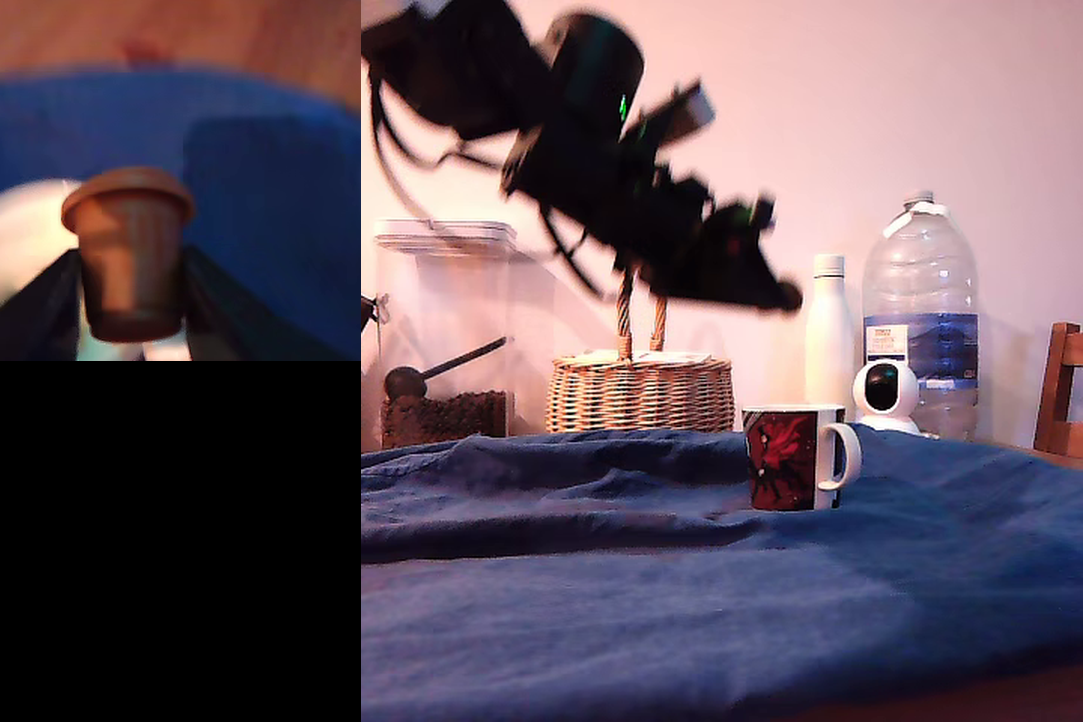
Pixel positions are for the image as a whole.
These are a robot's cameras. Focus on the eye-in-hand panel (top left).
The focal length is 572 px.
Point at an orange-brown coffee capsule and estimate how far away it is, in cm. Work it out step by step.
Position in the image: (129, 248)
Opposite edges: (116, 170), (160, 338)
Apparent span = sqrt((160 - 116)^2 + (338 - 170)^2) = 174 px
Real span ≈ 3.4 cm
Depth = focal length * real span / apparent span = 572 * 3.4 / 174 = 11.2 cm
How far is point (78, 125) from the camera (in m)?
0.325
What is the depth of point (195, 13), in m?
0.463
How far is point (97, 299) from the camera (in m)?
0.112
